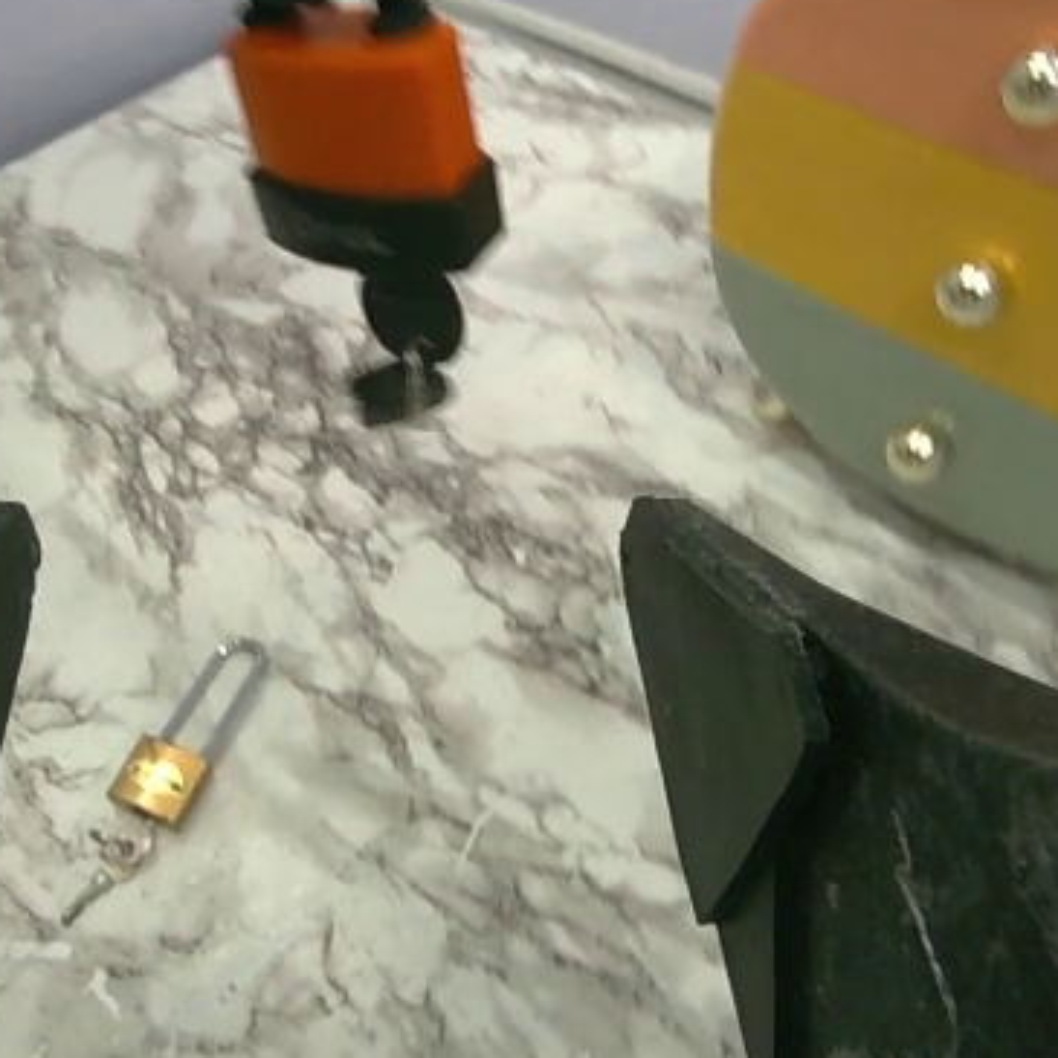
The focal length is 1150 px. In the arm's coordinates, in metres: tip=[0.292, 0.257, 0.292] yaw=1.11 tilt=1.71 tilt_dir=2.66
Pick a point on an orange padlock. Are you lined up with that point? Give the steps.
Orange padlock: pixel (360, 114)
Where the gripper would land if lowered straight down: below the image
Error right in the image ≈ 0.007 m
Error up in the image ≈ 0.066 m
Image right, in the arm's axes = (cos(yaw), sin(yaw)) = (cos(1.11), sin(1.11)) = (0.445, 0.896)
Image up, in the arm's axes = (-sin(yaw), cos(yaw)) = (-0.896, 0.445)
Move = error right · image right + error up · image up = 0.007 · (0.445, 0.896) + 0.066 · (-0.896, 0.445) = (-0.056, 0.036) m
Target = tip + move = (0.292, 0.257) + (-0.056, 0.036) = (0.236, 0.293) m
Distance to move = √((-0.056)² + 0.036²) = 0.067 m
Lined up (within 0.02 m)? 0.067 ≥ 0.02, so no
